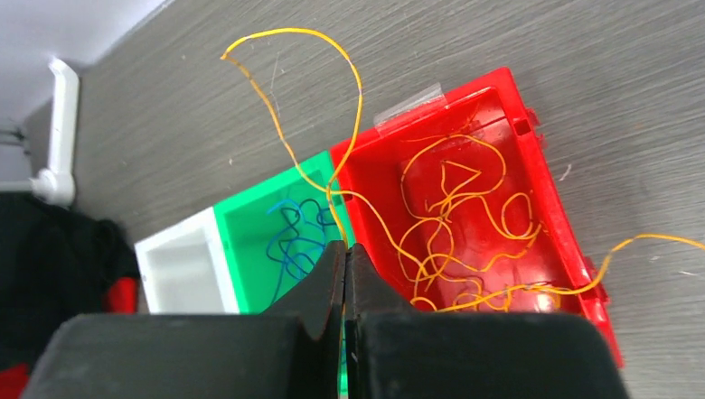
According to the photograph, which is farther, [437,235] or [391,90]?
[391,90]

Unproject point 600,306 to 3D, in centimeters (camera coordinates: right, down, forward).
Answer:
(12.0, 5.2, 18.6)

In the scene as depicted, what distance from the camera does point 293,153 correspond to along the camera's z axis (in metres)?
0.37

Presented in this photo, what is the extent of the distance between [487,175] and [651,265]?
113mm

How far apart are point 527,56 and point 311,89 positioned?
0.18 meters

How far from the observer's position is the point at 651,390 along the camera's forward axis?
0.785 feet

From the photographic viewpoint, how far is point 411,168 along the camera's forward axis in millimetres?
307

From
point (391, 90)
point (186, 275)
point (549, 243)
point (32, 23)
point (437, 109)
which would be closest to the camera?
point (437, 109)

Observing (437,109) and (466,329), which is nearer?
(466,329)

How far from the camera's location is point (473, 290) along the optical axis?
0.29 meters

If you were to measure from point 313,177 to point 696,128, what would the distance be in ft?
0.77

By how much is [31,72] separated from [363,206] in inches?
23.87

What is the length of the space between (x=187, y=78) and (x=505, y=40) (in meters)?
0.35

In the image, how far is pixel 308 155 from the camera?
0.37 m

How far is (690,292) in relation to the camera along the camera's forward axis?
22.9 cm

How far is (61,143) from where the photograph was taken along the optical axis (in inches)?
22.37

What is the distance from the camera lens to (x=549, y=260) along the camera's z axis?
0.26m

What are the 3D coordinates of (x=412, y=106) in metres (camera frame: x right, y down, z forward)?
(0.035, -0.054, 0.228)

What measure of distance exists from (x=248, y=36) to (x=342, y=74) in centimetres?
12.5

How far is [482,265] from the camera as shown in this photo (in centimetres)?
28.3

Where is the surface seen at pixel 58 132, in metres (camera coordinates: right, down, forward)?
(-0.429, -0.099, 0.566)

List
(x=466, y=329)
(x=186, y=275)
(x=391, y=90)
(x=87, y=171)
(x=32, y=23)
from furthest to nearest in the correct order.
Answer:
1. (x=87, y=171)
2. (x=32, y=23)
3. (x=186, y=275)
4. (x=391, y=90)
5. (x=466, y=329)

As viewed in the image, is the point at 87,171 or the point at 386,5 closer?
the point at 386,5
